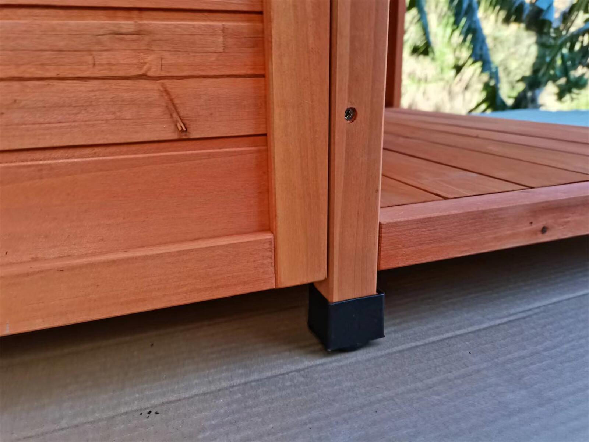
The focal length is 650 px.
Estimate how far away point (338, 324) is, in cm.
40.6
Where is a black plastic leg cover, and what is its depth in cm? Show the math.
Position in the image: (346, 320)
Opposite edges: (309, 318), (384, 322)
Size in the image = sqrt((384 - 309)^2 + (322 - 318)^2) = 75 px
Actual size: about 4.8 cm
Distance from the camera = focal length * actual size / size in the image = 650 * 4.8 / 75 = 41.6 cm
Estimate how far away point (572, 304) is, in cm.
47.2
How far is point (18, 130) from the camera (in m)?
0.334
